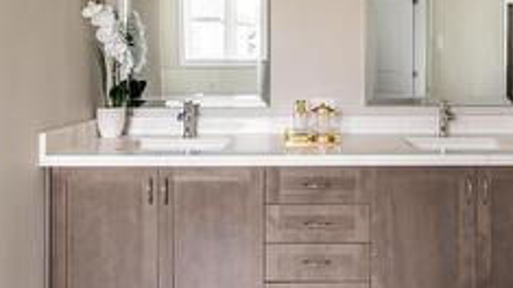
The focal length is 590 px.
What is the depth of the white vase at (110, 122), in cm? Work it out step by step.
Edges: (111, 106), (111, 139)
Real size ≈ 15.6 cm
Size in the image = 139 - 106 = 33 px
Depth = focal length × real size / size in the image = 590 × 15.6 / 33 = 278.9 cm
